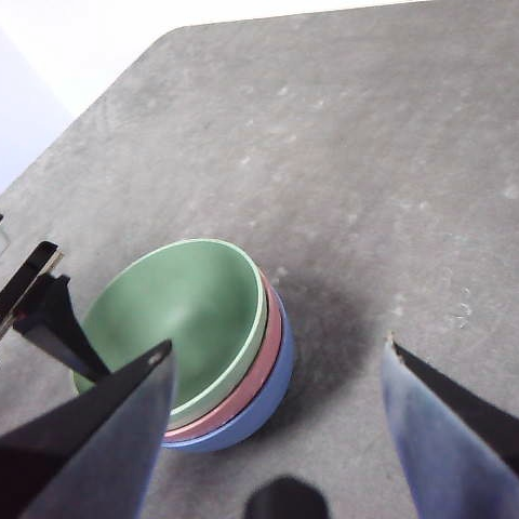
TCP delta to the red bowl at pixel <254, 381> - Left by 1 inch; down by 5 inches; forward by 6 inches.
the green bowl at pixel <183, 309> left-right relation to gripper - Left.
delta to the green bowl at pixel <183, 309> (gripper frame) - The hand-frame displacement from the fingertips to the green bowl at pixel <183, 309> is 3 inches to the left, 5 inches down and 10 inches forward.
